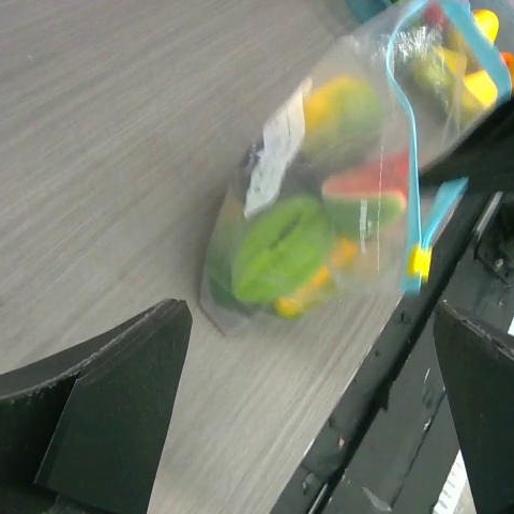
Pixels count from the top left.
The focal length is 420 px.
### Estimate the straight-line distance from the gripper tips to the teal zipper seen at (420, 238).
It measures 8 centimeters.

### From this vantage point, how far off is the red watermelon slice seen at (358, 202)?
About 25 centimeters.

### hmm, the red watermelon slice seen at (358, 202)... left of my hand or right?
Looks like right.

